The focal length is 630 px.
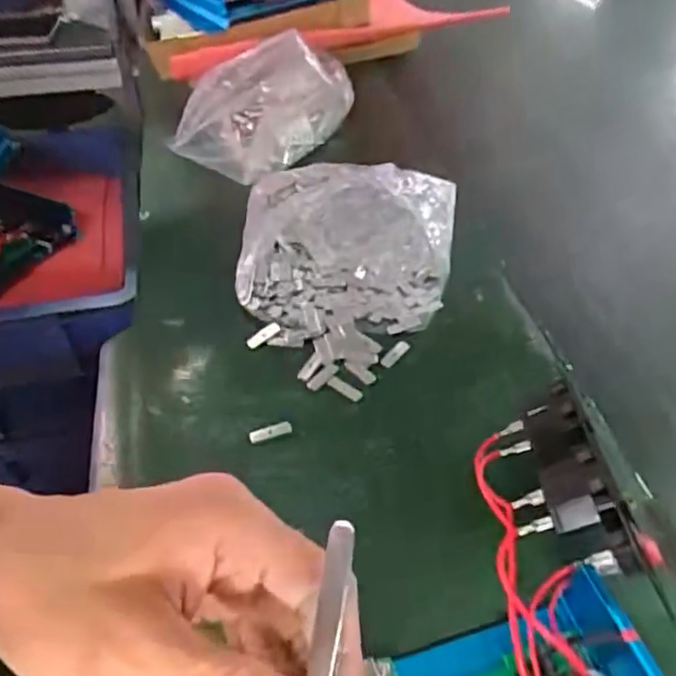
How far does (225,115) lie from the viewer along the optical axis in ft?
1.773

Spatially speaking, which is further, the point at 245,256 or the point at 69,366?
the point at 69,366

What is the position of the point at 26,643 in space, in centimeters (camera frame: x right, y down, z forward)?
(-8.8, 8.6, 17.8)

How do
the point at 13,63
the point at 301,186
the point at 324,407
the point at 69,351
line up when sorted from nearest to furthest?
the point at 324,407 < the point at 301,186 < the point at 69,351 < the point at 13,63

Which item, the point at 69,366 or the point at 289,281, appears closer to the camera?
the point at 289,281

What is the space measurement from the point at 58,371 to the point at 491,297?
1.519ft

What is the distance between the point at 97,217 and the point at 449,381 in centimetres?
55.7

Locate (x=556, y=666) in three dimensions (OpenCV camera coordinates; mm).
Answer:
(93, 141, 269)

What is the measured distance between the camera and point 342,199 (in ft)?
1.555

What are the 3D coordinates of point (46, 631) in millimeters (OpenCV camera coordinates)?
(-81, 82, 176)

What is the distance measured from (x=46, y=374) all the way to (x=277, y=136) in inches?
13.77

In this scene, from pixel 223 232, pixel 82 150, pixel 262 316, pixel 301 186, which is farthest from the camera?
pixel 82 150

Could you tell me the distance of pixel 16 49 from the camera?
2.590 feet

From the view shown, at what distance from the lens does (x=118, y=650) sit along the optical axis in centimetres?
17.2

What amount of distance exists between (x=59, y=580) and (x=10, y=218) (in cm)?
68.1

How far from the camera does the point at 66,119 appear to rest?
2.807 ft

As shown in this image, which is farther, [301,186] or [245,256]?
[301,186]

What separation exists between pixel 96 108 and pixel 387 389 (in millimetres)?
669

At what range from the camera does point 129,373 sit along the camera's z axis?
418mm

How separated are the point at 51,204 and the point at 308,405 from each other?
1.728ft

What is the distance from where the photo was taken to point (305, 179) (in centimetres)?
52.3

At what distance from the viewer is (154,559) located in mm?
186

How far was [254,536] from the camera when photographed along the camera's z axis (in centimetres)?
19.3
